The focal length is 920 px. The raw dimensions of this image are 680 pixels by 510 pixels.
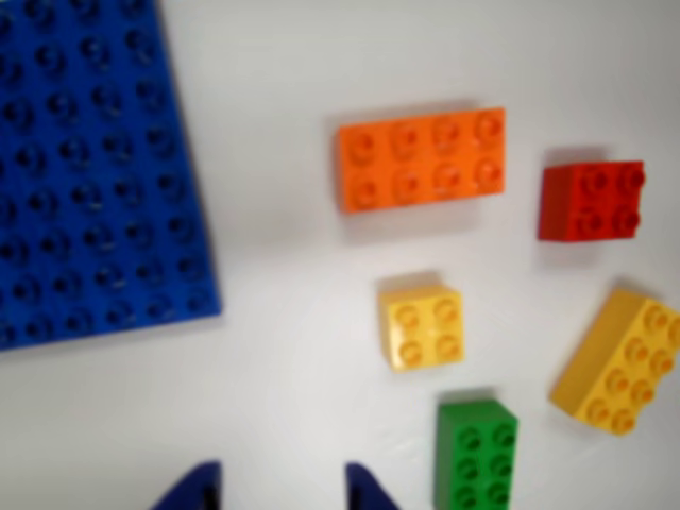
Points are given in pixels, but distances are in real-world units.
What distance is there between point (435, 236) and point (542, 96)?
0.183ft

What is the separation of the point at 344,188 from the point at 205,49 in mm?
53

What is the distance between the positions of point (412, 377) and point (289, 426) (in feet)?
0.123

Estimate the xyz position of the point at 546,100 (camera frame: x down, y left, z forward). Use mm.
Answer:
(-43, -62, 278)

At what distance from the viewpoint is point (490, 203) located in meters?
0.271

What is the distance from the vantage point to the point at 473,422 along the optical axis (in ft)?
0.812

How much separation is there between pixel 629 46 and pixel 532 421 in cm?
11.8

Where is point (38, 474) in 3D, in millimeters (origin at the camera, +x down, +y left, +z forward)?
(61, 79, 241)

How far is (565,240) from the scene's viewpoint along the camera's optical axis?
0.841 ft

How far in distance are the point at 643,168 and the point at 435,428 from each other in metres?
0.095

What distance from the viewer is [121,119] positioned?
23.9 cm

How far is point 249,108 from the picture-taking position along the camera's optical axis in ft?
0.822

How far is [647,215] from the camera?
27.9 centimetres

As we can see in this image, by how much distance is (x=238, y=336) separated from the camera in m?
0.250

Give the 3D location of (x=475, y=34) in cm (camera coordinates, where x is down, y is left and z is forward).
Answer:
(-6.2, -4.0, 27.3)

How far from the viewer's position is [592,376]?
260 millimetres

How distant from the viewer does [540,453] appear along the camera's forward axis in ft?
0.890

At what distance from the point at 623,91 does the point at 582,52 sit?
0.057 ft
